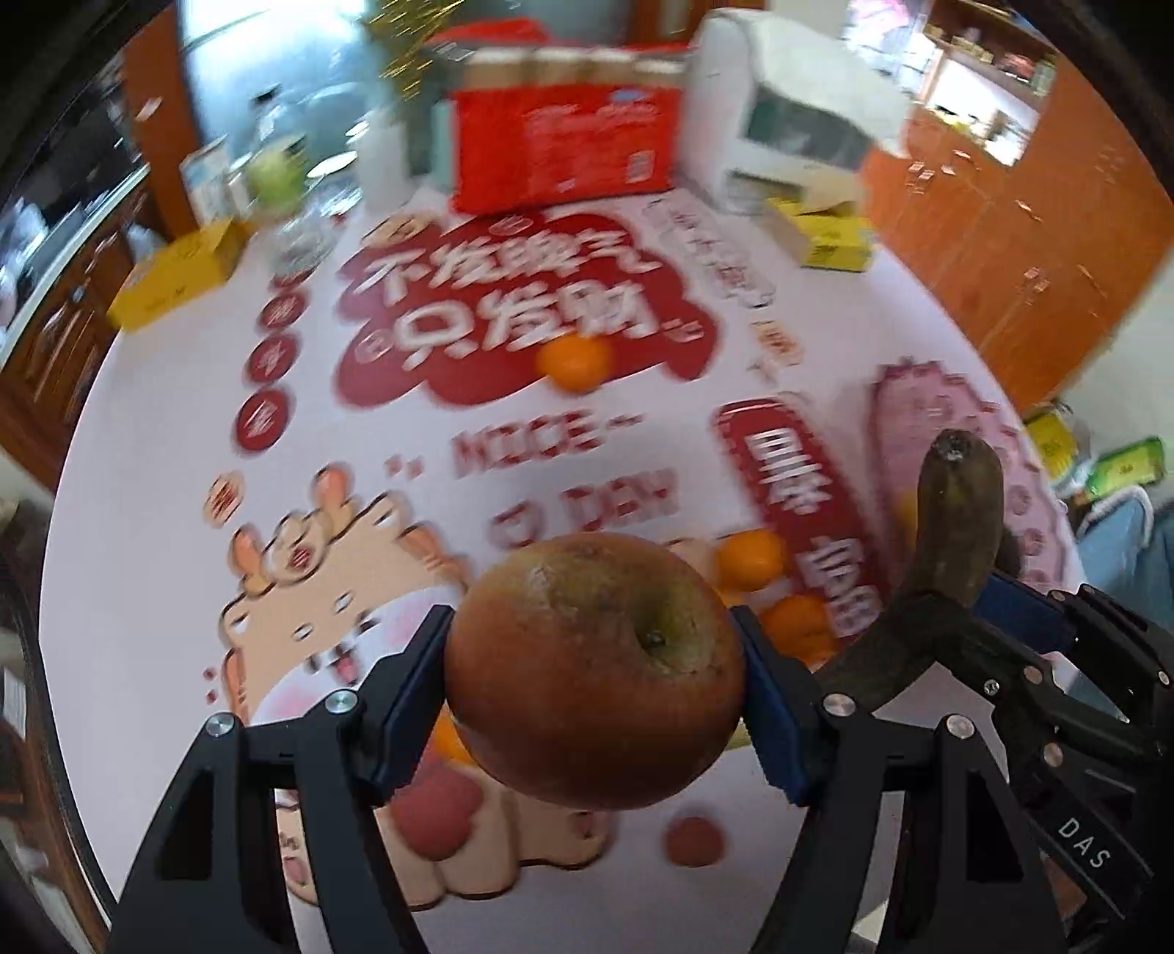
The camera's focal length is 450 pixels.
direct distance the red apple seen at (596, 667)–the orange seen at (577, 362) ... 24.4 centimetres
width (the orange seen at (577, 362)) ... 5.2 centimetres
